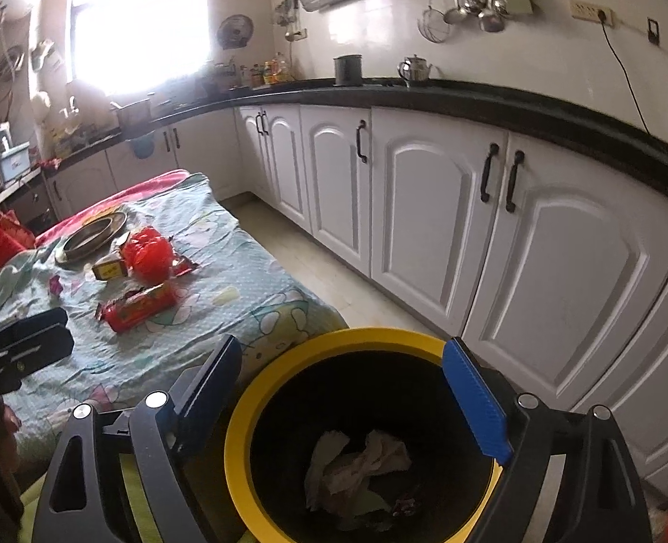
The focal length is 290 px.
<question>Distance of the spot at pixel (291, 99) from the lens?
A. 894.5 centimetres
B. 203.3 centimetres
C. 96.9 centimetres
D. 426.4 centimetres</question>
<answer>C. 96.9 centimetres</answer>
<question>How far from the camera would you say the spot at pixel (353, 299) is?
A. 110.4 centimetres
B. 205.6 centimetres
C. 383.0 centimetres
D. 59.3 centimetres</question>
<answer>A. 110.4 centimetres</answer>
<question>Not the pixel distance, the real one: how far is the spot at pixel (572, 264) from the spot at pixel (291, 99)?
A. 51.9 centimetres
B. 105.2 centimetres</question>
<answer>B. 105.2 centimetres</answer>
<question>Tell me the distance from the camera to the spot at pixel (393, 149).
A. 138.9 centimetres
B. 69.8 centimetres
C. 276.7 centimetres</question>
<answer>B. 69.8 centimetres</answer>
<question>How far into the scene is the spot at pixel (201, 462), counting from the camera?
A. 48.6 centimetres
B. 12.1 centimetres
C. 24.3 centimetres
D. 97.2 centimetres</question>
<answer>C. 24.3 centimetres</answer>
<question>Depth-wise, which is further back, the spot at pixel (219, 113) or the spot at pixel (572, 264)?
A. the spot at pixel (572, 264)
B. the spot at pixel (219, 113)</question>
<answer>B. the spot at pixel (219, 113)</answer>
